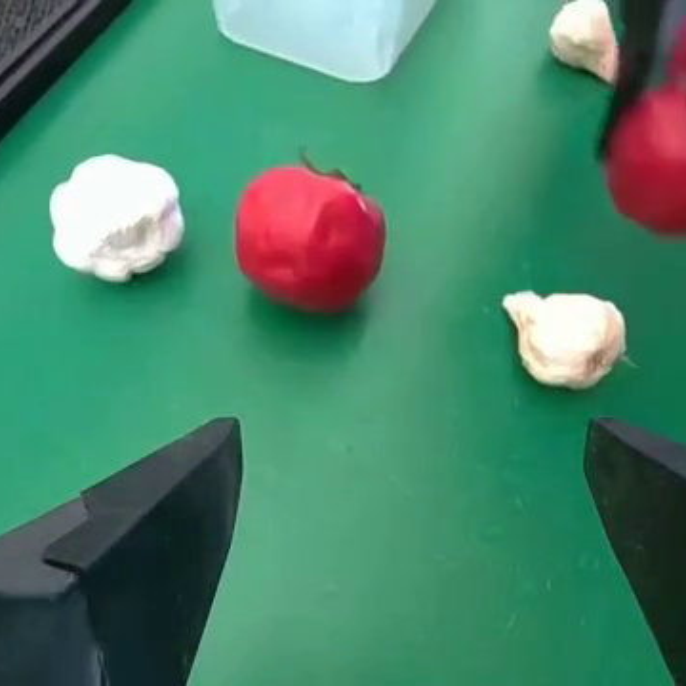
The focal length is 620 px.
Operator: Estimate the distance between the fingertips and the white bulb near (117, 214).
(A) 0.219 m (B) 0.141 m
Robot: A
